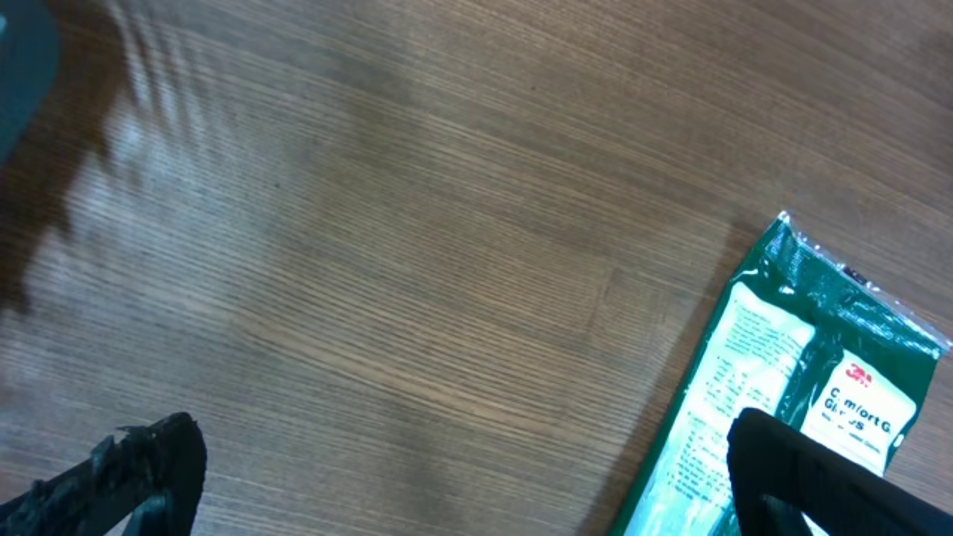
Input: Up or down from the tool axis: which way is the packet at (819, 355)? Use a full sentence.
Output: In the tool frame, the vertical direction toward the packet at (819, 355) is down.
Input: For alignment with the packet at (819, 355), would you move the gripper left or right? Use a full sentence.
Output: To reach the packet at (819, 355), the hand has to go right.
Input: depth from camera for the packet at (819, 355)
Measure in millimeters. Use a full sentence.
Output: The distance from the camera to the packet at (819, 355) is 267 mm.
